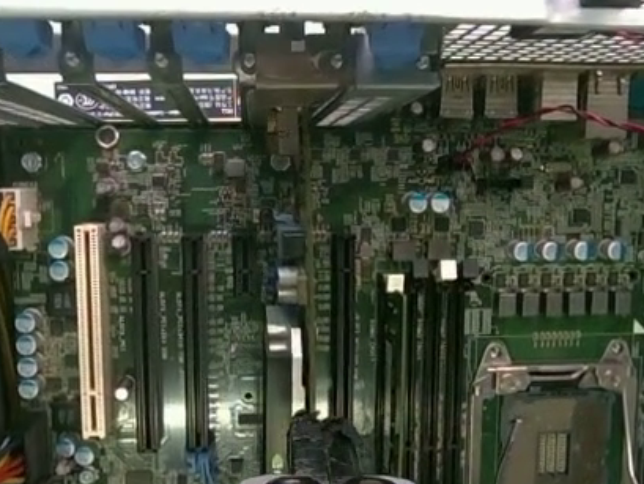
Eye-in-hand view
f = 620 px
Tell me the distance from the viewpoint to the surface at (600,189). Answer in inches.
around 10.7 inches
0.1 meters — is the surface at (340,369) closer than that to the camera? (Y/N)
N
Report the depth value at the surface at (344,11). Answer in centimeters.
around 10.6 centimeters
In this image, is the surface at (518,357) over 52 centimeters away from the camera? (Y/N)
N
